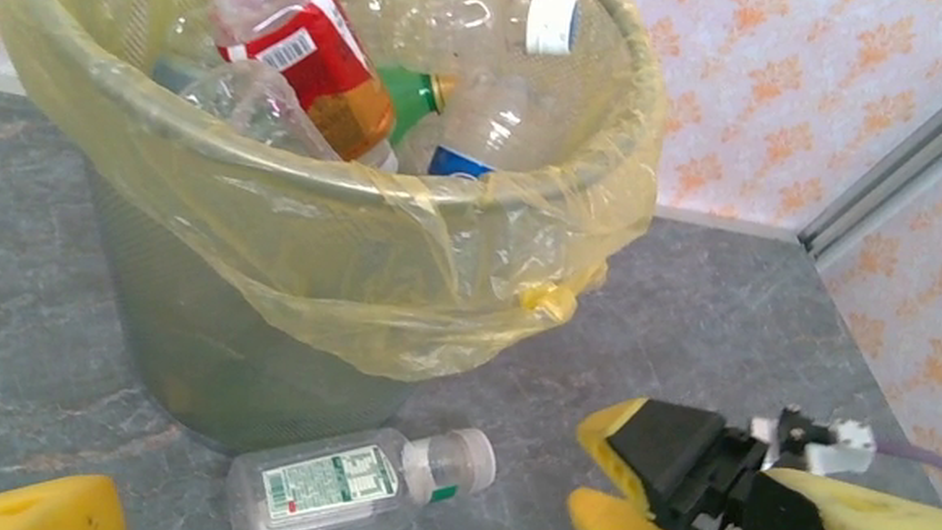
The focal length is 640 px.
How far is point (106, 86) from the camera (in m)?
0.18
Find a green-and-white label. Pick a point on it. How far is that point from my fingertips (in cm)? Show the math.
Where the fingertips would meet: at (429, 506), depth ≈ 9.4 cm
Green-and-white label: at (358, 475), depth ≈ 36.1 cm
Ahead = object depth - fingertip depth = 36.1 - 9.4 = 26.7 cm
Right of the fingertips ≈ -3.7 cm
Down from the fingertips ≈ 8.2 cm
Distance = √(ahead² + right² + down²) = √(26.7² + (-3.7)² + 8.2²) = 28.2 cm
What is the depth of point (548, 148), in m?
0.32
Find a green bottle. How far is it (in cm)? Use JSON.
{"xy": [419, 93], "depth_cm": 39.2}
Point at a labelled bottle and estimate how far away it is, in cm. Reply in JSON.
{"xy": [307, 499], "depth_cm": 34.4}
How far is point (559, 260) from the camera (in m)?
0.20
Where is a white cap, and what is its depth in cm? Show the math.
Pixel: (553, 17)
Opposite edges: (527, 22), (577, 22)
Apparent span = 577 - 527 = 50 px
Physical span ≈ 2.5 cm
Distance = focal length × physical span / apparent span = 640 × 2.5 / 50 = 32.0 cm
